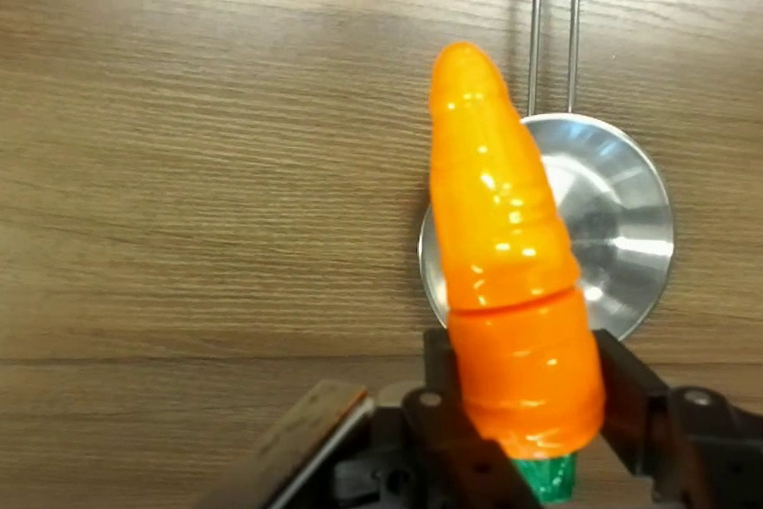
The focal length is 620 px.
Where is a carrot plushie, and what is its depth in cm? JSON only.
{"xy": [513, 254], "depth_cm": 14.1}
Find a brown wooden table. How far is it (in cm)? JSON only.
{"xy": [129, 254], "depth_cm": 33.6}
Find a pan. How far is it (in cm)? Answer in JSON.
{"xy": [623, 228], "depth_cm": 35.3}
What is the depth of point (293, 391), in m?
0.37
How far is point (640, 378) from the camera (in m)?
0.14
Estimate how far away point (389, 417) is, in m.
0.13
